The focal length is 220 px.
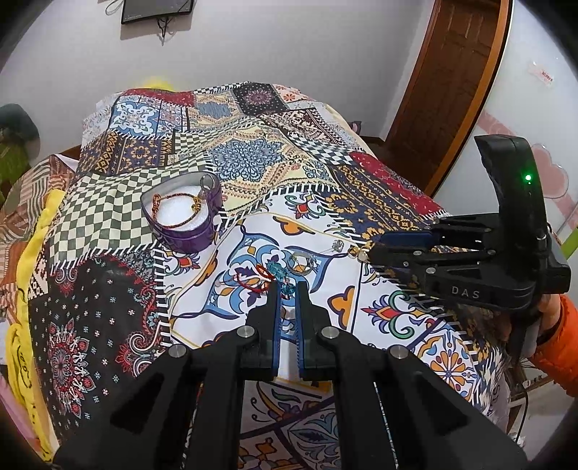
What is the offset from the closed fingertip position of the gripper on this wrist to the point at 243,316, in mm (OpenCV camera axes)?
(-32, 23, 13)

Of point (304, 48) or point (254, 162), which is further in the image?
point (304, 48)

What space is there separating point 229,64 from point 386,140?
1679mm

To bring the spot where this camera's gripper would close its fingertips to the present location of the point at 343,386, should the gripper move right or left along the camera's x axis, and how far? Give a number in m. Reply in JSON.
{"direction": "right", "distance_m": 0.016}

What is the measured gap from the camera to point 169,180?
0.240m

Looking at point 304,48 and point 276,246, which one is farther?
point 304,48

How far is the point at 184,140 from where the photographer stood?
430 millimetres

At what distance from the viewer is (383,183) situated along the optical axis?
1.132 feet

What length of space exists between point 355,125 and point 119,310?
5.719 ft

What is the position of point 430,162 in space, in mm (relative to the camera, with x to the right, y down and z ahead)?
(1219, -608, 1574)

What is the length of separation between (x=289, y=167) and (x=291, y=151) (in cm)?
4.8

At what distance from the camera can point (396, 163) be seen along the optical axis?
6.279ft

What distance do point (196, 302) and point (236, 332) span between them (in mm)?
107

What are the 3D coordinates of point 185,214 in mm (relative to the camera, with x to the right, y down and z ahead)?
(-114, -20, 223)

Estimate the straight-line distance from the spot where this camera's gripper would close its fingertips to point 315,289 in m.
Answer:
0.041

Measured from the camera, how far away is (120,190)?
248 millimetres

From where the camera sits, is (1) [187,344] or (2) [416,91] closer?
(1) [187,344]

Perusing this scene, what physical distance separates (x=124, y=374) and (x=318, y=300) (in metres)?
0.169

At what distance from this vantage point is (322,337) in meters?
0.078

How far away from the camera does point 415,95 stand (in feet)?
4.960

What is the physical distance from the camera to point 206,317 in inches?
5.81

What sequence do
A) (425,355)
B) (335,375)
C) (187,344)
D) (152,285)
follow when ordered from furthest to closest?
(152,285) > (187,344) > (425,355) > (335,375)

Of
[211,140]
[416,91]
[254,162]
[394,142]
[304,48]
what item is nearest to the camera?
[254,162]

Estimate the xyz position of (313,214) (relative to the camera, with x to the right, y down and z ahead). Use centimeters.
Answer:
(2.6, -2.0, 23.7)

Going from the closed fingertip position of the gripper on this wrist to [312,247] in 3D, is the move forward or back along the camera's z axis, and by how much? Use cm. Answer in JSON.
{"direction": "forward", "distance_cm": 6.9}

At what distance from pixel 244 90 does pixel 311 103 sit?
0.807 feet

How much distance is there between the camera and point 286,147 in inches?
13.41
